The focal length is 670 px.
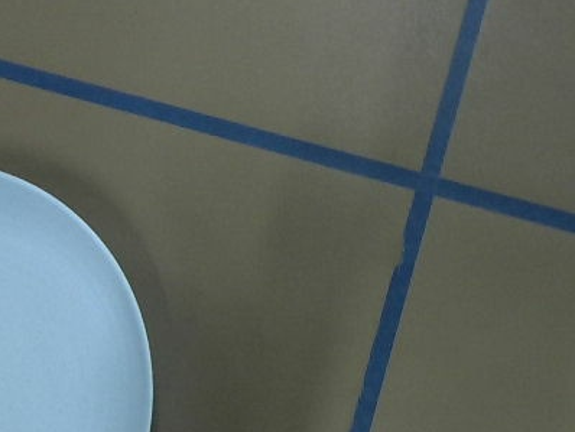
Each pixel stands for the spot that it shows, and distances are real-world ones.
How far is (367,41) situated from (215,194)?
0.116 m

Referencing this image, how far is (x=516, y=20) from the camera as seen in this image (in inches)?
13.97

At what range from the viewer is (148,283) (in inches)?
13.91

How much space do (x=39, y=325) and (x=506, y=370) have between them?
239 millimetres

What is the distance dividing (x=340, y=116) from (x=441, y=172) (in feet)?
0.201

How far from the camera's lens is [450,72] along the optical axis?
354mm

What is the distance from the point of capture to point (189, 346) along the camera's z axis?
13.63 inches

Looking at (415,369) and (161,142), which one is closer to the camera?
(415,369)

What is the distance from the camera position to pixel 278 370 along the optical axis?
339mm

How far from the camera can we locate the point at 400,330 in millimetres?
336

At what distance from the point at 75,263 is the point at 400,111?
0.185 m

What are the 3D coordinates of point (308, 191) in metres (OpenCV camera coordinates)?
(0.011, -0.013, 0.351)

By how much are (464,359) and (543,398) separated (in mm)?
43

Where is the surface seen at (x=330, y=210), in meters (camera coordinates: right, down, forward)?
(0.022, -0.003, 0.349)

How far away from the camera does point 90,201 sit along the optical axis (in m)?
0.362

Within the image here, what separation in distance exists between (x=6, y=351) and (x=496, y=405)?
0.251 m

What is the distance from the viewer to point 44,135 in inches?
14.56

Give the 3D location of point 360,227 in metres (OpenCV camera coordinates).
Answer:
(0.038, 0.006, 0.346)

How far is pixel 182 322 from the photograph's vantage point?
348mm

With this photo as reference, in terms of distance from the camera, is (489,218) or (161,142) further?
(161,142)
